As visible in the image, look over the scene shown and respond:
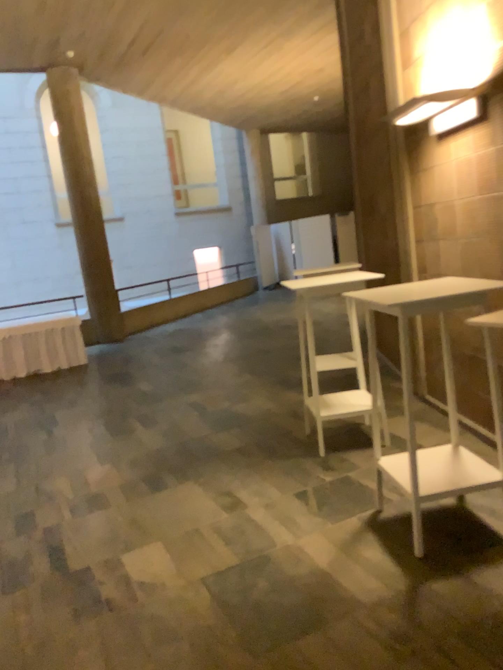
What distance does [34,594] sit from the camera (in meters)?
2.58

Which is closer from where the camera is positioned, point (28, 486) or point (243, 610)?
point (243, 610)

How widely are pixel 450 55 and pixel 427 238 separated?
4.15 ft

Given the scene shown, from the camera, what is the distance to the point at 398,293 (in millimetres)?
2521

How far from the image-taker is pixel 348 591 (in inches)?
90.8

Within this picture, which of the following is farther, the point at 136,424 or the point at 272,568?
the point at 136,424

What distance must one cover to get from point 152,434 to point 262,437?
96 cm

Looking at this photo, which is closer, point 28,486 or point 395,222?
point 28,486

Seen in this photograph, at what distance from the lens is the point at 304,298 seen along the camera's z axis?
12.0ft

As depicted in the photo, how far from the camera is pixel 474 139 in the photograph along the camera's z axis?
330 centimetres

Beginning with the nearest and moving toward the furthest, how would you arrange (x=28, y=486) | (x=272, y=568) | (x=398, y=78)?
1. (x=272, y=568)
2. (x=28, y=486)
3. (x=398, y=78)

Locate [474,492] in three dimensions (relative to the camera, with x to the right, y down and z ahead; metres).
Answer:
(1.17, 0.86, 2.89)

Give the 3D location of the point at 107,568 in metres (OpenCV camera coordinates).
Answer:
(-0.70, 1.17, 2.71)

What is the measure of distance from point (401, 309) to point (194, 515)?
5.47ft

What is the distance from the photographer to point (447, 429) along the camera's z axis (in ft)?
9.10

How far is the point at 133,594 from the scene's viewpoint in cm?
248

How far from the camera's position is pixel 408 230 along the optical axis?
180 inches

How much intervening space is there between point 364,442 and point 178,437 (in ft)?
4.81

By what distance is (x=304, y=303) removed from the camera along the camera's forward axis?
369 centimetres

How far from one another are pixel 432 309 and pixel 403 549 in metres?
1.12

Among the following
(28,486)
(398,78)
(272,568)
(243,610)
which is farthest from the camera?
(398,78)

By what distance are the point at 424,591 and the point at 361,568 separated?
30cm

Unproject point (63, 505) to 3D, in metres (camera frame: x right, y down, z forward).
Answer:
(-1.17, 1.11, 3.47)
